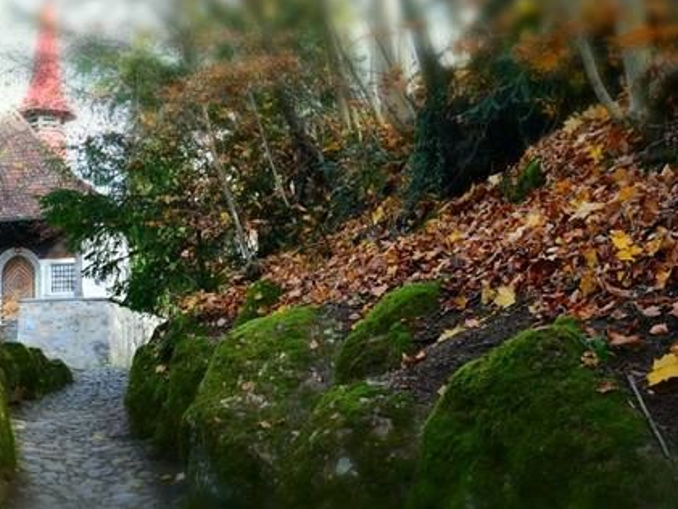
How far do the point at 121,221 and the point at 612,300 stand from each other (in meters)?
9.24

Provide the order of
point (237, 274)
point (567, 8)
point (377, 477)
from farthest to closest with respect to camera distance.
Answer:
point (237, 274) > point (377, 477) > point (567, 8)

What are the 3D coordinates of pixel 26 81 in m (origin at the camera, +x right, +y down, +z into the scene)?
(-1.66, -0.92, 4.75)

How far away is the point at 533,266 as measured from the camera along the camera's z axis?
18.3ft

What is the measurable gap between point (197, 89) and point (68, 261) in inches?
904

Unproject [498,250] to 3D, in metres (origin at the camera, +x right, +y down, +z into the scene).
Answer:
(1.03, -0.02, 6.17)

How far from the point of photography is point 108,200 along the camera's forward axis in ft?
40.9

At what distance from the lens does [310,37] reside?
2907 millimetres

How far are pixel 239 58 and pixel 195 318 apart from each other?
26.2 feet

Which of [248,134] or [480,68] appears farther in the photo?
[248,134]

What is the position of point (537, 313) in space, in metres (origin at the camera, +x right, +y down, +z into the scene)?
(1.04, 0.31, 4.99)

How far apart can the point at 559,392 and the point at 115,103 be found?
12.9 feet

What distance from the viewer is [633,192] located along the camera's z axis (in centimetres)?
449

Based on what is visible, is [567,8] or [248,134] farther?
[248,134]

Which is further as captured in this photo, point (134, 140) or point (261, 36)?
point (134, 140)

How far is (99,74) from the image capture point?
15.3 ft

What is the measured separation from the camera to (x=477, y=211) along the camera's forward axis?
25.4ft

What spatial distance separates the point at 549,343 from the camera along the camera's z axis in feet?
12.5

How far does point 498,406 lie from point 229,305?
25.1ft

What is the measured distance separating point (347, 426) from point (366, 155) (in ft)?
14.9

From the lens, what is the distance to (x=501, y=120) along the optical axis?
23.5ft

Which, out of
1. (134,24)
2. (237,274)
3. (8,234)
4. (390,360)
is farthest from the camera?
(8,234)

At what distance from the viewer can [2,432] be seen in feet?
22.8
